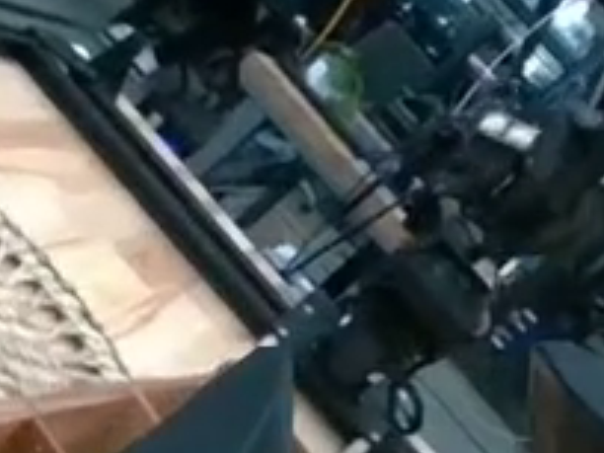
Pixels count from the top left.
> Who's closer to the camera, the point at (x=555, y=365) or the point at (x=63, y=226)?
the point at (x=555, y=365)
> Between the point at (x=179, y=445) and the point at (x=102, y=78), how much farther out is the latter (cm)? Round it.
approx. 80 cm
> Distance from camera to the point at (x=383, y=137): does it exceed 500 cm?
nope
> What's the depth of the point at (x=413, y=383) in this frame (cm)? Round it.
approx. 78 cm
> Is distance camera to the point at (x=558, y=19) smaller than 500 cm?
yep
